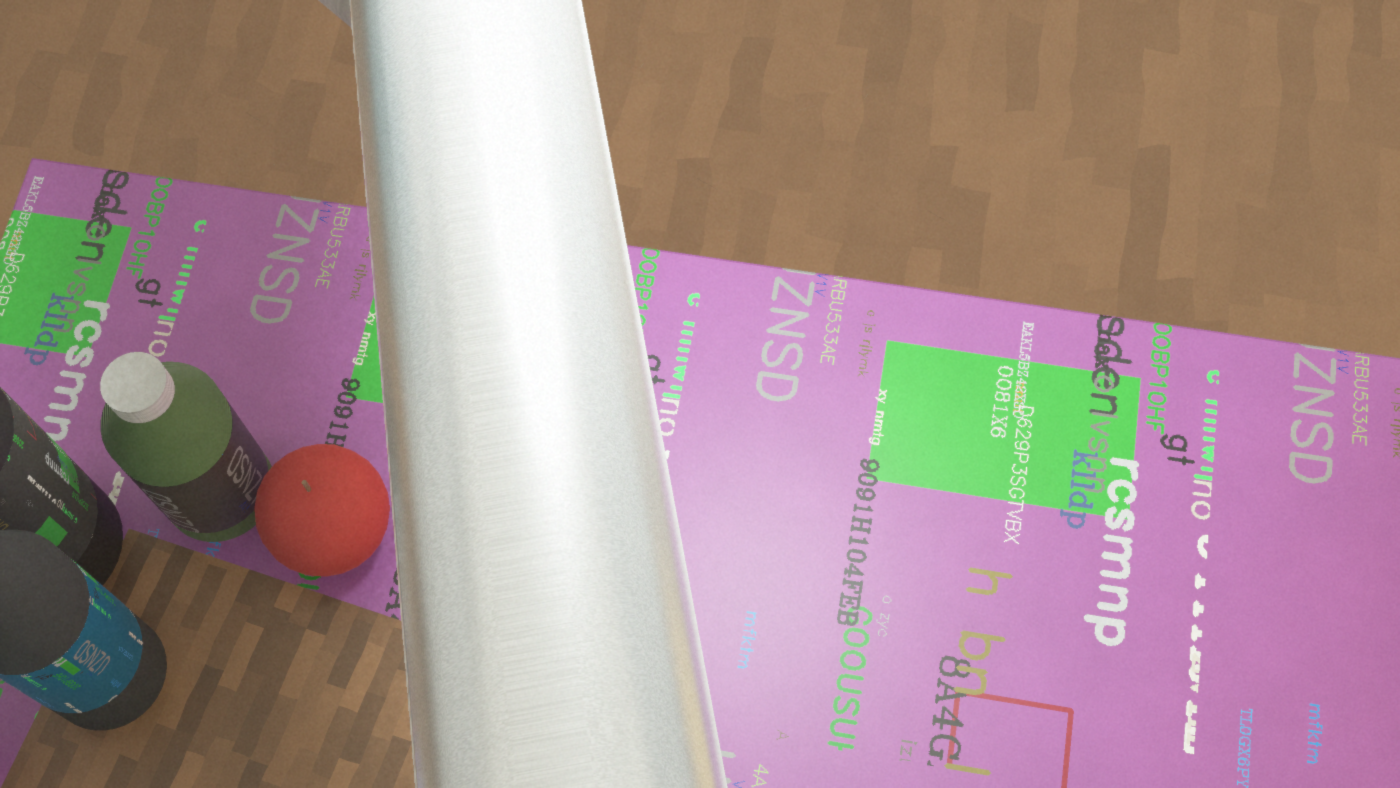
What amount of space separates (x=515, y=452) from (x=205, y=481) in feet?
1.554

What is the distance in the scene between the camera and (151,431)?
2.654ft

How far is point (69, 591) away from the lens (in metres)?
0.761

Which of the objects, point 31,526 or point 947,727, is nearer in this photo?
point 31,526

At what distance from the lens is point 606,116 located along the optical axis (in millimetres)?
1863

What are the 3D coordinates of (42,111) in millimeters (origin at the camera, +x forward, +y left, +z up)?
(1881, 707, 304)

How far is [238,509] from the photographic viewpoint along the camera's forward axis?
89.2 centimetres

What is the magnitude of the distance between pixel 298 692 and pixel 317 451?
0.123 m

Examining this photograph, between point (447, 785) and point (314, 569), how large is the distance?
0.508 m

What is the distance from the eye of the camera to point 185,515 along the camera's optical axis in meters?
0.877

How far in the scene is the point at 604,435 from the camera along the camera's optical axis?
1.394ft

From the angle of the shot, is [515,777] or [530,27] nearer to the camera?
[515,777]

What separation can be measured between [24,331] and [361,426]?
20.0 centimetres

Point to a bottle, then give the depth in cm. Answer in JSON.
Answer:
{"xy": [182, 445], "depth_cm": 81.9}

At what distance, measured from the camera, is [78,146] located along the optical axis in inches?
73.33

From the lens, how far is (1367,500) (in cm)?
91.1

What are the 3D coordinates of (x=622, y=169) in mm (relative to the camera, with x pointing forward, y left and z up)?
(1837, 81, 236)

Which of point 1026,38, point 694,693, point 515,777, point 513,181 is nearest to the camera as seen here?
point 515,777
